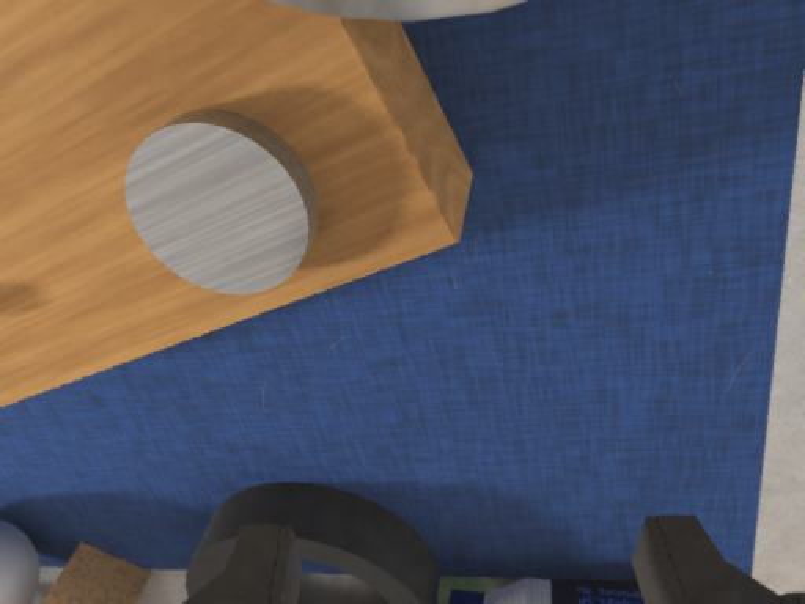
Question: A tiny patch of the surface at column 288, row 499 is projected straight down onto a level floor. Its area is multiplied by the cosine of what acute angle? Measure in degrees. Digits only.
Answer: 90

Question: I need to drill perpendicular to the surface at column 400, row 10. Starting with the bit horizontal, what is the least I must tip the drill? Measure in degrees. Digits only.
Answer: 45

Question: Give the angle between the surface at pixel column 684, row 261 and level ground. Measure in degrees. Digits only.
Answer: 0

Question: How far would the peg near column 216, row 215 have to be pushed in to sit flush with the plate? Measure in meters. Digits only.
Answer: 0.008

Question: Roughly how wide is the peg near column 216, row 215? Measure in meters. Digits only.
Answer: 0.040

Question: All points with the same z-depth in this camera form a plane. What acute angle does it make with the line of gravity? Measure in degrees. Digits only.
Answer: 54

